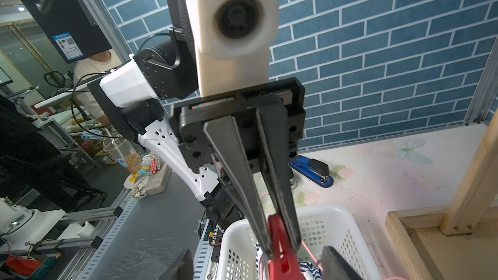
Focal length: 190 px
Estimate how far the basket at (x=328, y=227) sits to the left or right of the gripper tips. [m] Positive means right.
0.158
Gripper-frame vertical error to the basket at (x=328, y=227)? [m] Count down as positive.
0.235
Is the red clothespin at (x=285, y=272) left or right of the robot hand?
right
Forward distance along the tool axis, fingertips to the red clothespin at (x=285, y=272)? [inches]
0.4
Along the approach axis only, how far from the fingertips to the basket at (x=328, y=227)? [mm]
230
